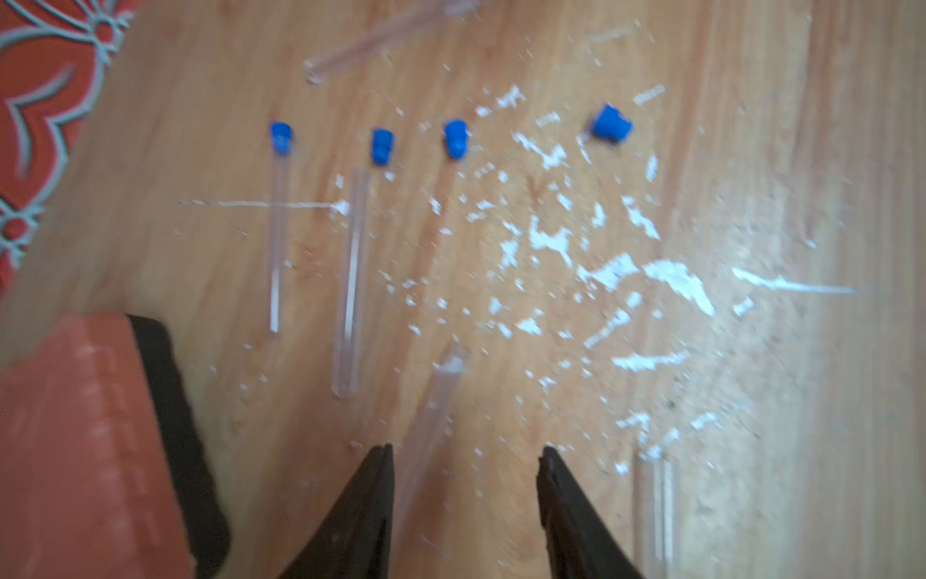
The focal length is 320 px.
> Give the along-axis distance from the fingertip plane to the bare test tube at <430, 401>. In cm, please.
approximately 8.4 centimeters
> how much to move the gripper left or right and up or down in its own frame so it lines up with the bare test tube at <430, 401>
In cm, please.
left: 2.3 centimeters and down: 6.4 centimeters
